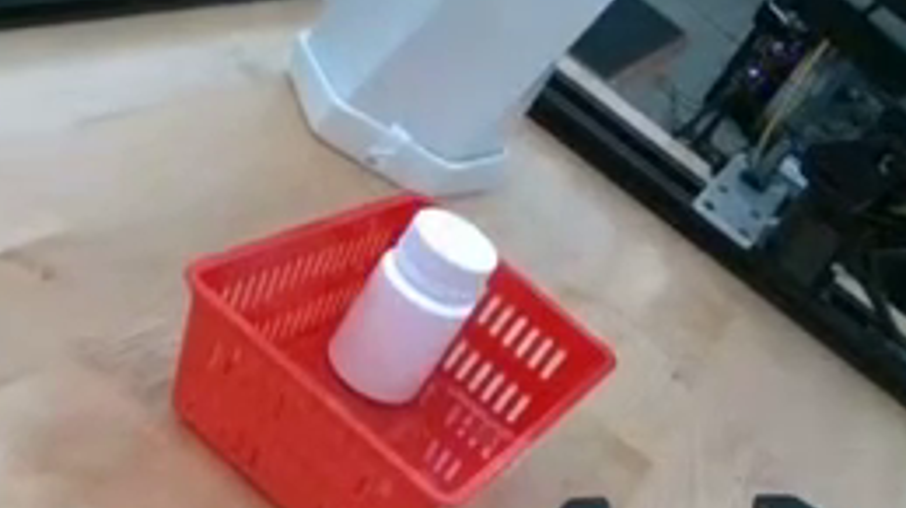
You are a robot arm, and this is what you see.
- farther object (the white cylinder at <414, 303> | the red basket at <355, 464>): white cylinder
